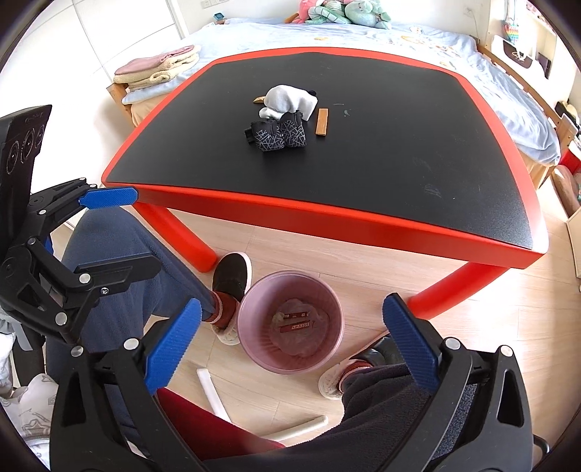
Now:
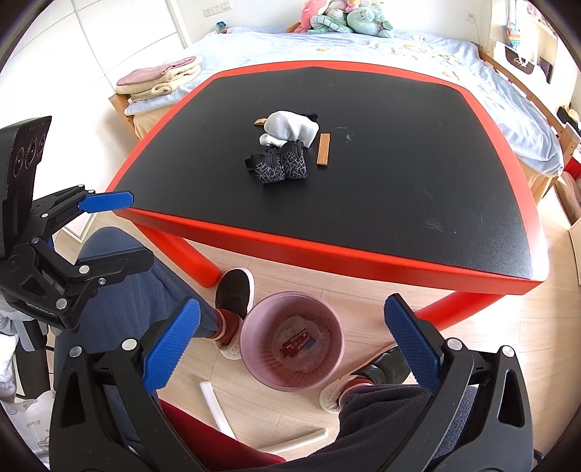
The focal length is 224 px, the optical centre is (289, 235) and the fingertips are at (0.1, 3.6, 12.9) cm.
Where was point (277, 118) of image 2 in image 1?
[277, 92]
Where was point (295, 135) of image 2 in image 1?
[294, 108]
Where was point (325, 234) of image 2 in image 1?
[325, 197]
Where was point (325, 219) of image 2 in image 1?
[325, 183]
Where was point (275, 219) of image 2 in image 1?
[275, 183]
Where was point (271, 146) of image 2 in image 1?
[271, 118]
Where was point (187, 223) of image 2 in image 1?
[186, 192]
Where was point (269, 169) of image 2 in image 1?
[269, 136]
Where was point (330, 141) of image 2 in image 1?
[328, 115]
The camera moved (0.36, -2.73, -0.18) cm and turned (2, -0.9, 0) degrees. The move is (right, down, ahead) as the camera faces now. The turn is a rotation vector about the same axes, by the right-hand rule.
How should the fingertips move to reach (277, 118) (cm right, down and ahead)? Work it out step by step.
Match in image 1: (277, 92)
Lens distortion: too large to triangulate
Estimated depth: about 23.4 cm
Right of the camera: about -1.4 cm
Down from the camera: about -13.5 cm
Offset = (right, down, depth) - fingertips = (-1.4, -13.5, 23.4) - (0.1, 3.6, 12.9) = (-1.5, -17.1, 10.5) cm
Between the fingers? no
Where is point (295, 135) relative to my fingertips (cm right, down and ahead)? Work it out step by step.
Match in image 1: (294, 108)
Lens distortion: too large to triangulate
Estimated depth: about 24.8 cm
Right of the camera: about 0.6 cm
Down from the camera: about -11.8 cm
Offset = (right, down, depth) - fingertips = (0.6, -11.8, 24.8) - (0.1, 3.6, 12.9) = (0.5, -15.4, 11.9) cm
Between the fingers? no
